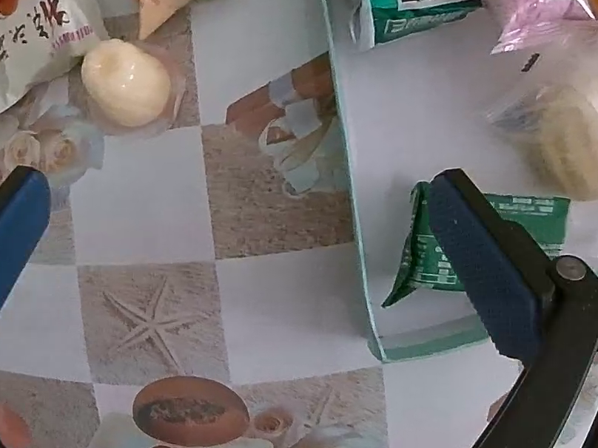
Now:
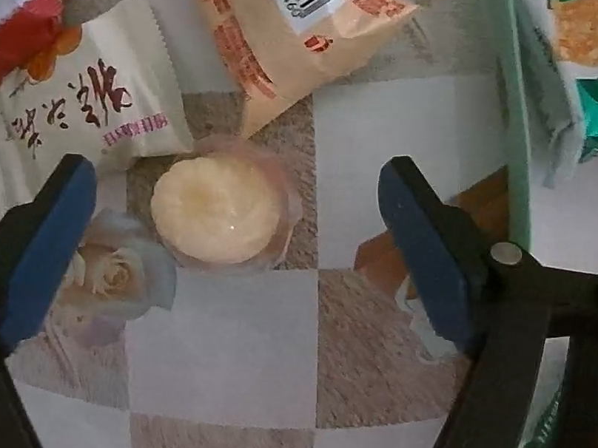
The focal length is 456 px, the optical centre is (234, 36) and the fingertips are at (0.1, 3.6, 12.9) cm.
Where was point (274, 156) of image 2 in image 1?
[164, 51]
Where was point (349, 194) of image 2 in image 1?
[218, 71]
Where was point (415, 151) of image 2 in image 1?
[263, 41]
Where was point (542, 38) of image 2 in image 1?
out of view
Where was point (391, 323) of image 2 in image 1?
[259, 164]
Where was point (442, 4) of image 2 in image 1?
out of view
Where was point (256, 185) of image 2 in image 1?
[147, 56]
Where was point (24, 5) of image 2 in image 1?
out of view
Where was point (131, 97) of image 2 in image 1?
[69, 16]
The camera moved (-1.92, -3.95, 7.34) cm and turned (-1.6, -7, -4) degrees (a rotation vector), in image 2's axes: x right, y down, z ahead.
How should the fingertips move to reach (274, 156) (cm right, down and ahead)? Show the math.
Same point in image 1: (164, 51)
Lens distortion: small
Without the rotation = (164, 51) rotated by (1.6, 7, 4) degrees = (220, 35)
Parallax in y = 35 - 156 = -121 px
Pixels from centre = 35 - 36 = -1 px
Depth = (focal length * move down - pixels from centre * move ahead) / parallax = (456 * (-3.95) - (-1) * 7.34) / (-121) = (-1801.2 - (-7.34)) / (-121) = -1793.86 / (-121) = 14.8 cm
Right of the camera = (x - centre x) * depth / focal length = (274 - 234) * 14.8 / 456 = 1.3 cm
Down from the camera = (y - centre y) * depth / focal length = (156 - 36) * 14.8 / 456 = 3.9 cm
From the fingertips = (right, down, depth) - fingertips = (1.3, 3.9, 14.8) - (0.1, 3.6, 12.9) = (1.2, 0.3, 1.9) cm
Is that point where the fingertips would close? no
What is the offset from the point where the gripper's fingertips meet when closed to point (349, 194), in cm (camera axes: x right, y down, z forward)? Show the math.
Same point in image 1: (218, 71)
Lens distortion: too large to triangulate
Depth ~ 13.6 cm
Right of the camera ~ 3.7 cm
Down from the camera ~ 5.0 cm
From the fingertips = (right, down, depth) - fingertips = (3.7, 5.0, 13.6) - (0.1, 3.6, 12.9) = (3.6, 1.4, 0.7) cm
Is that point where the fingertips would close? maybe
